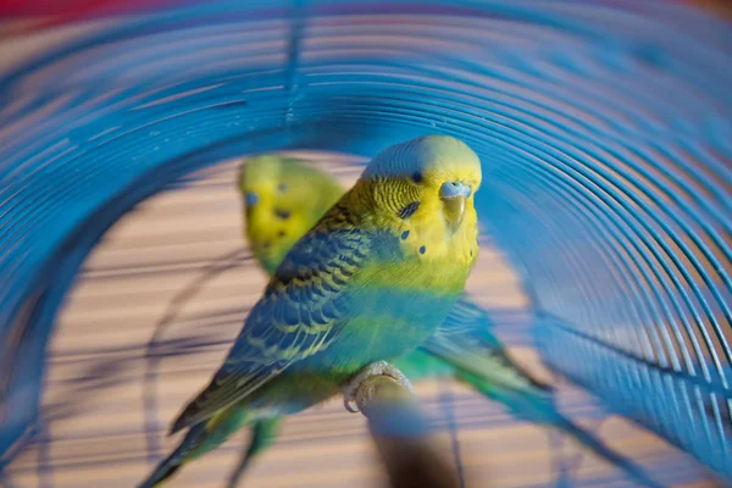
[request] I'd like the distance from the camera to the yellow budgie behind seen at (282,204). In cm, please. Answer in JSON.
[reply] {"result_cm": 22.2}
